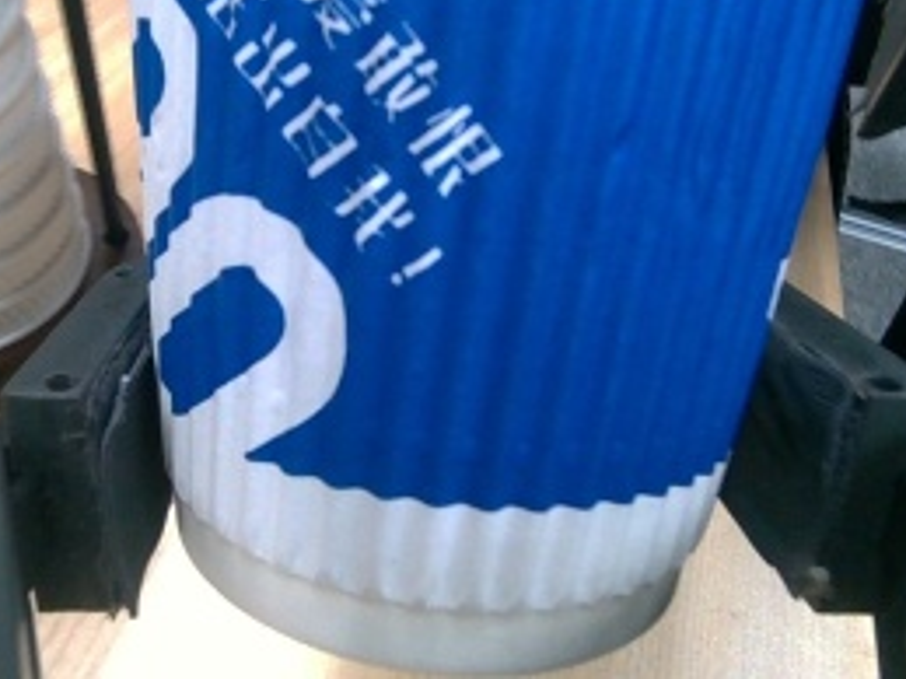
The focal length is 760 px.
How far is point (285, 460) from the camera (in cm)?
6.4
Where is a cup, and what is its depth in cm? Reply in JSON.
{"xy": [491, 43], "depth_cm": 4.9}
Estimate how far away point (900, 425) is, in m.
0.068
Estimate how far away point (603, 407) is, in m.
0.061
